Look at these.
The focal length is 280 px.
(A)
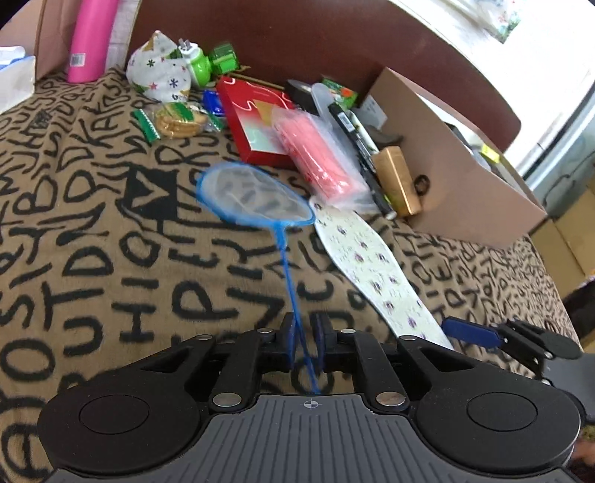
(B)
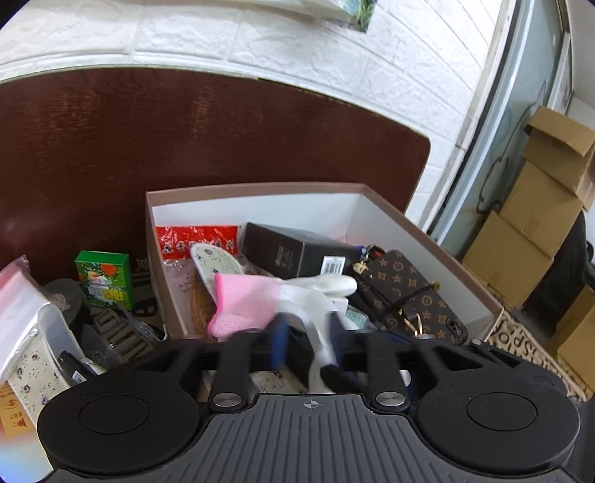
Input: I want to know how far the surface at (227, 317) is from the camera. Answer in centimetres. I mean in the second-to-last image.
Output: 15.4 centimeters
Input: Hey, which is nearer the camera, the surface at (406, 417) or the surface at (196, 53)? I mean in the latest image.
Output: the surface at (406, 417)
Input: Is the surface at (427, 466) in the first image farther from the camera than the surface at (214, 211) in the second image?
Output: no
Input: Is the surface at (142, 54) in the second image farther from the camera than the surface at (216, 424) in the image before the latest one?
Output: yes
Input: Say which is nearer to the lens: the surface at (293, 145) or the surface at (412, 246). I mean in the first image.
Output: the surface at (293, 145)
